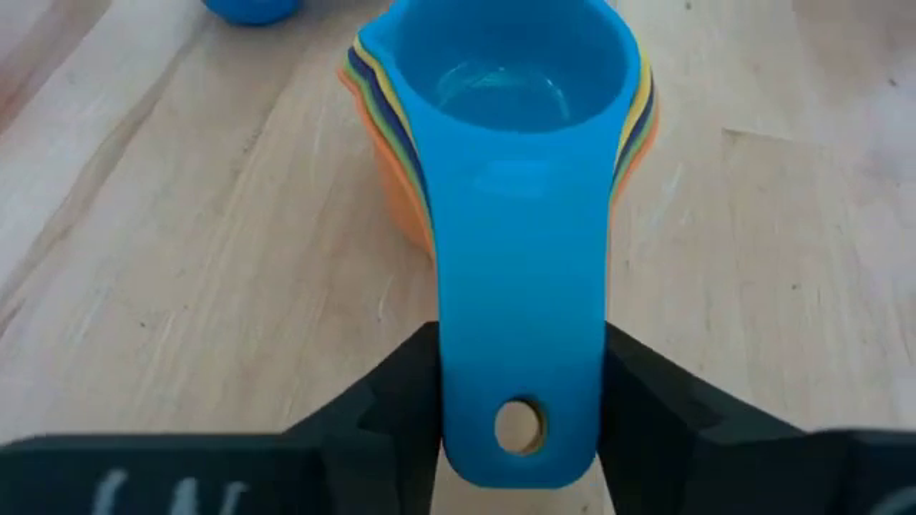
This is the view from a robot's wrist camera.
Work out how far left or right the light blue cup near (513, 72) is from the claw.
0.4 centimeters right.
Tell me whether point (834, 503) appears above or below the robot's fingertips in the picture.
Below.
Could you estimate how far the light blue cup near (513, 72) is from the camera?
Roughly 12.4 centimeters.
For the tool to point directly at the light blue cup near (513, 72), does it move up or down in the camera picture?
Up.
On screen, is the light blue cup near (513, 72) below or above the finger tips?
Above.
